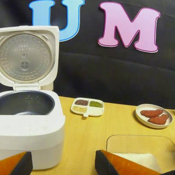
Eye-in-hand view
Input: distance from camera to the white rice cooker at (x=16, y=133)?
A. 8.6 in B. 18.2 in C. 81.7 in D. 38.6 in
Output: A
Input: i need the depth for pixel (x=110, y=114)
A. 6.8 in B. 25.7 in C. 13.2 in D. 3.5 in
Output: B
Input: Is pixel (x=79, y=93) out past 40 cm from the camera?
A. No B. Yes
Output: B
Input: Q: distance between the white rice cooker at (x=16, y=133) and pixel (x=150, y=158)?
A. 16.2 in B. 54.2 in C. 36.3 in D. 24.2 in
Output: A
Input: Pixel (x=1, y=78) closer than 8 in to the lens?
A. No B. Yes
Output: A
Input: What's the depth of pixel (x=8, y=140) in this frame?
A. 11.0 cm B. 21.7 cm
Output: B
